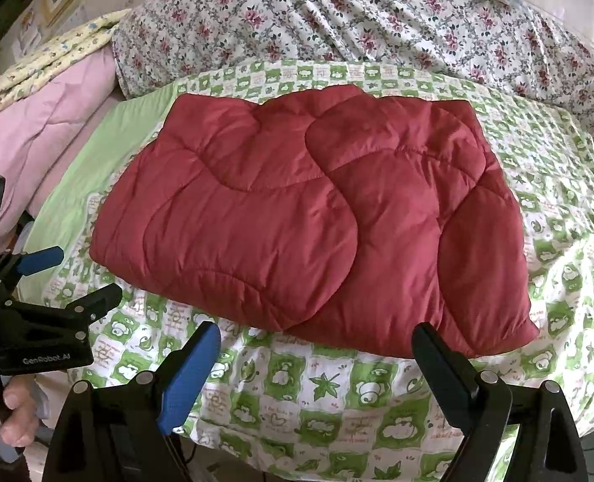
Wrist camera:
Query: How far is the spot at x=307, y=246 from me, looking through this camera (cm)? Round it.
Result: approx. 18 cm
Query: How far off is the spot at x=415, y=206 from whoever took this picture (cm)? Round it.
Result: approx. 18 cm
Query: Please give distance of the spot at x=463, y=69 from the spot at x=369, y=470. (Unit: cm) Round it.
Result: approx. 76 cm
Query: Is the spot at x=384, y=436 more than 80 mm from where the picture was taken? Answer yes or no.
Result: yes
